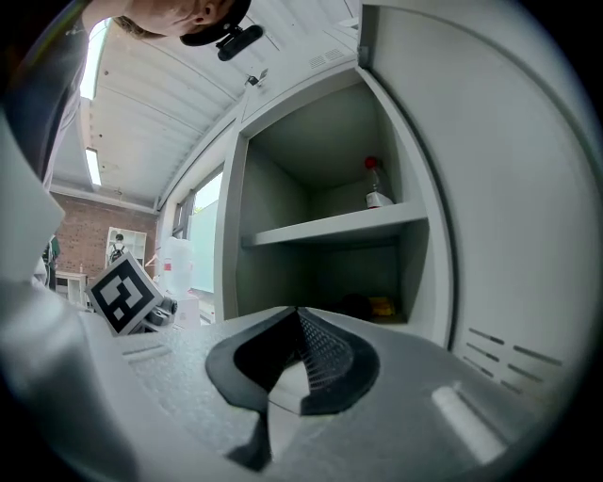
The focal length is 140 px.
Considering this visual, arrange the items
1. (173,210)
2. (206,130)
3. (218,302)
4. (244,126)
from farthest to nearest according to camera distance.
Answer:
1. (173,210)
2. (206,130)
3. (244,126)
4. (218,302)

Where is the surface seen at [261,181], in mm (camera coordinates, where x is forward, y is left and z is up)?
(322, 93, 136)

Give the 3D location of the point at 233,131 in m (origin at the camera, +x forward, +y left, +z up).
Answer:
(0.257, 0.150, 0.239)

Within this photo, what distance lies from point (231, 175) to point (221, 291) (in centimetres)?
19.0

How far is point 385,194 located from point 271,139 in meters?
0.32

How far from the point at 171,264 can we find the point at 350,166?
52.52 inches

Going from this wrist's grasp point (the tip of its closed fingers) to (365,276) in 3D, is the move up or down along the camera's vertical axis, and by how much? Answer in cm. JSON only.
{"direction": "down", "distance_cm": 7.8}

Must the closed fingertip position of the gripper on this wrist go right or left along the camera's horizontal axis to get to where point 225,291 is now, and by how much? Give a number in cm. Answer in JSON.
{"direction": "left", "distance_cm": 10.3}

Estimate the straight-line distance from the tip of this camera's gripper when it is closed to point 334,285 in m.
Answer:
0.43

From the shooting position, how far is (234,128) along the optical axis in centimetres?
25.8

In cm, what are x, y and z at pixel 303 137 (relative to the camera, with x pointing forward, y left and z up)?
(29.5, -0.8, 23.6)

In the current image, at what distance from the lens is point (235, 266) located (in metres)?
0.21

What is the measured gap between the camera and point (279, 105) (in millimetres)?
194

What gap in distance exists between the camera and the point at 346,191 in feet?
1.70

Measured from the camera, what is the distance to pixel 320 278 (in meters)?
0.53

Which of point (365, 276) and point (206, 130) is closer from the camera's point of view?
point (365, 276)

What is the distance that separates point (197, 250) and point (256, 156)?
2169 millimetres

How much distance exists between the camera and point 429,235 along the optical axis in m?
0.13

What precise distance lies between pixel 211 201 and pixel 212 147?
776 mm

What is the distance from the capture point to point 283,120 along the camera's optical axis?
242mm

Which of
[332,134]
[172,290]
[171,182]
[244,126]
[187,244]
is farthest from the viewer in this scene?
[171,182]

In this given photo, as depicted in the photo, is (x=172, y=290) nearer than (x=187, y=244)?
Yes

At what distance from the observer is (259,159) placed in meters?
0.32

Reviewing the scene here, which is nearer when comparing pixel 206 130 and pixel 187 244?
pixel 187 244

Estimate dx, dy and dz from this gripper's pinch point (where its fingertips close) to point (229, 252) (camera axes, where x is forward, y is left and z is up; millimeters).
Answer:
(99, 102, 30)

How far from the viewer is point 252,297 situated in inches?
10.29

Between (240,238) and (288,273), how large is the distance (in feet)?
0.58
